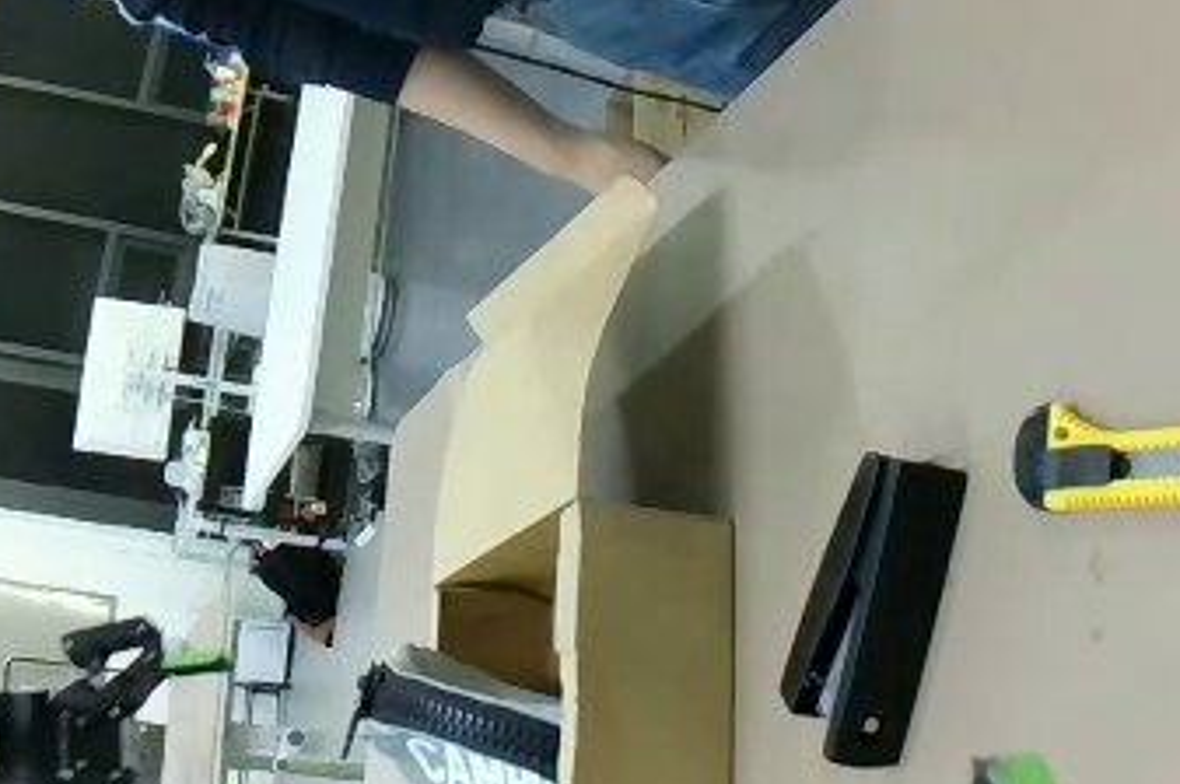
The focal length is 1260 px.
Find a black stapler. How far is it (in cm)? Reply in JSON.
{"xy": [873, 603], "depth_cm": 46.6}
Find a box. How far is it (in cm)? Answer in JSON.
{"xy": [593, 603], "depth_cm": 59.3}
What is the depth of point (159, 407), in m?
4.752
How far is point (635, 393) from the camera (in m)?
0.773
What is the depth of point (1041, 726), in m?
0.411
